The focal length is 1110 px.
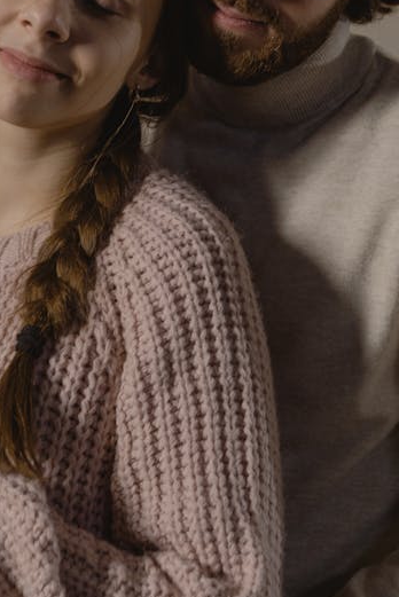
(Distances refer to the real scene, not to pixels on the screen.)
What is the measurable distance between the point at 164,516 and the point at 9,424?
15 centimetres

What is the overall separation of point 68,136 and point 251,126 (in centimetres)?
21

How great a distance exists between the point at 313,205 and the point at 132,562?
415 millimetres

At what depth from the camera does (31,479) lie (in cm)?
93

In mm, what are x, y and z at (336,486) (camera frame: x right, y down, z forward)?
(140, 192, 1160)

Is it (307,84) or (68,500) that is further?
(307,84)

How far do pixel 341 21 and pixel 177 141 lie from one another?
22 centimetres

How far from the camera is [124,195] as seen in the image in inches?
42.2

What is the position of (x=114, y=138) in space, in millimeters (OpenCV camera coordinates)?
(-87, -164, 1130)

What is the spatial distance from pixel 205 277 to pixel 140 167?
19cm

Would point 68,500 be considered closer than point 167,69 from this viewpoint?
Yes

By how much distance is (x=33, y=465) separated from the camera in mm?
945

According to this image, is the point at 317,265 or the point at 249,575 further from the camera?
the point at 317,265

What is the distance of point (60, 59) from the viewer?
1041mm

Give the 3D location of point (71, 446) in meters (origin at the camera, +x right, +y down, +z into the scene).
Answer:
(-0.11, 0.13, 0.99)

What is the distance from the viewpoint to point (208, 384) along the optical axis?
96 cm

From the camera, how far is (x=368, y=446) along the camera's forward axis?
3.77ft

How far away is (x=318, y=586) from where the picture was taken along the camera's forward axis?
1.17 m

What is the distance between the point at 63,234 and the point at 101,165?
95 millimetres

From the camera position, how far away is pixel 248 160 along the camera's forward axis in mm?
1203

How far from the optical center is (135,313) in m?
0.99
